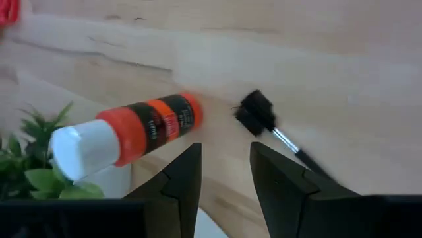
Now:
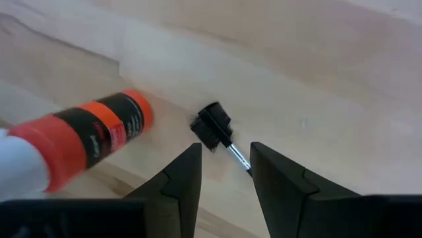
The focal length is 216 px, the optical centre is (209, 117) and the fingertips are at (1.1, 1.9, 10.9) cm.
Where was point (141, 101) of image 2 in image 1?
[191, 99]
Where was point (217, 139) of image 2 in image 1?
[261, 124]
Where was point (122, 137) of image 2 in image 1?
[176, 125]
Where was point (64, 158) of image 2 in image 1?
[130, 137]
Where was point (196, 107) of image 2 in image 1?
[239, 97]
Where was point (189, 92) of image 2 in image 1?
[232, 85]
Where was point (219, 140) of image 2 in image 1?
[263, 125]
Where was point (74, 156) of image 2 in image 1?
[137, 136]
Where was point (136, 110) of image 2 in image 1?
[187, 106]
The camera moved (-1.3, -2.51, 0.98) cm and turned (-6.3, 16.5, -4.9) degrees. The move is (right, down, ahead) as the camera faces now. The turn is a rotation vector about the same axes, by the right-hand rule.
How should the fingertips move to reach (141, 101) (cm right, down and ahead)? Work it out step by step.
Match in image 1: (191, 99)
Lens distortion: small
Corrected for the turn = (191, 99) rotated by (6.3, -16.5, 4.9) degrees = (127, 68)
Parallax in y = 68 - 101 = -33 px
Pixels from centre = 68 - 117 = -49 px
Depth = (focal length × move down - pixels from centre × move ahead) / parallax = (216 × (-2.51) - (-49) × 0.98) / (-33) = (-542.16 - (-48.02)) / (-33) = -494.14 / (-33) = 15.0 cm
Right of the camera = (x - centre x) × depth / focal length = (141 - 209) × 15.0 / 216 = -4.7 cm
Down from the camera = (y - centre y) × depth / focal length = (101 - 117) × 15.0 / 216 = -1.1 cm
From the fingertips = (right, down, depth) - fingertips = (-4.7, -1.1, 15.0) - (1.1, 1.9, 10.9) = (-5.8, -3.0, 4.1) cm
Between the fingers? no
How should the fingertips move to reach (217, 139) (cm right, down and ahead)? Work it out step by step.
Match in image 1: (261, 124)
Lens distortion: small
Corrected for the turn = (261, 124) rotated by (6.3, -16.5, 4.9) degrees = (198, 102)
Parallax in y = 102 - 139 = -37 px
Pixels from centre = 102 - 117 = -15 px
Depth = (focal length × move down - pixels from centre × move ahead) / parallax = (216 × (-2.51) - (-15) × 0.98) / (-37) = (-542.16 - (-14.7)) / (-37) = -527.46 / (-37) = 14.3 cm
Right of the camera = (x - centre x) × depth / focal length = (217 - 209) × 14.3 / 216 = 0.5 cm
Down from the camera = (y - centre y) × depth / focal length = (139 - 117) × 14.3 / 216 = 1.5 cm
From the fingertips = (right, down, depth) - fingertips = (0.5, 1.5, 14.3) - (1.1, 1.9, 10.9) = (-0.6, -0.4, 3.4) cm
Between the fingers? no
